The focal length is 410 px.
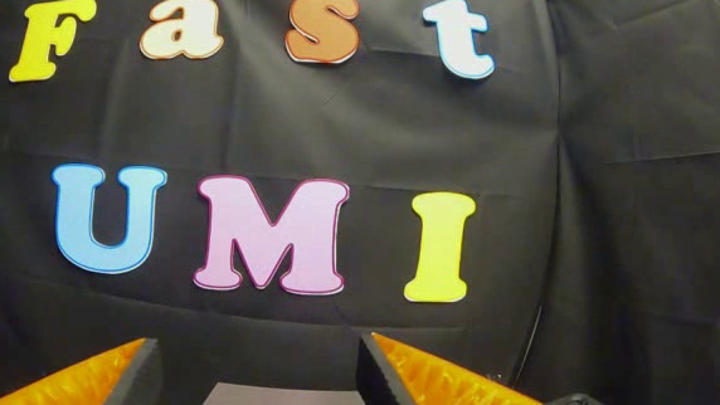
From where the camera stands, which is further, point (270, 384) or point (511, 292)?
point (511, 292)

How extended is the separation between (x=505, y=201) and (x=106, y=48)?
1191 mm

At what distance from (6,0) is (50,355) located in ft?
4.614

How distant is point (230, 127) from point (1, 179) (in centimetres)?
70.2

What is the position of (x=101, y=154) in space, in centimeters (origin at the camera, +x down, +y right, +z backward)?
(-13.5, -65.0, -89.2)

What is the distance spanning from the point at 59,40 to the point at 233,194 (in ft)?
2.608

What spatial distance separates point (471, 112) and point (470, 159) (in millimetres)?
143

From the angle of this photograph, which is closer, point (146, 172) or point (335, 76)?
point (146, 172)

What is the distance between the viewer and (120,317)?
854 millimetres

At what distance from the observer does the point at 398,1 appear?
3.484 feet

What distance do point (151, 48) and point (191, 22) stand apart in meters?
0.144

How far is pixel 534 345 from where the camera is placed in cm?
98.0

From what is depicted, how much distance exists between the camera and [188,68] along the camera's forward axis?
3.126 feet

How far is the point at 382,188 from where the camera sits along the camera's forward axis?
38.67 inches

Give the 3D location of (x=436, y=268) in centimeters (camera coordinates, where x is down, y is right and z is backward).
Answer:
(18.1, 18.7, -97.2)

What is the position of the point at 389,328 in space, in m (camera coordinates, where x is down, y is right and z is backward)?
(0.343, 0.082, -0.944)

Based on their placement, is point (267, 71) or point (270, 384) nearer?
point (270, 384)

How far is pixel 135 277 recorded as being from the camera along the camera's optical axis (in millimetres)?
875

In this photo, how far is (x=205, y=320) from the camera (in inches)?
35.03

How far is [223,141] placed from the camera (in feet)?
3.102

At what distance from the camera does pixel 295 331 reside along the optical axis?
3.007ft
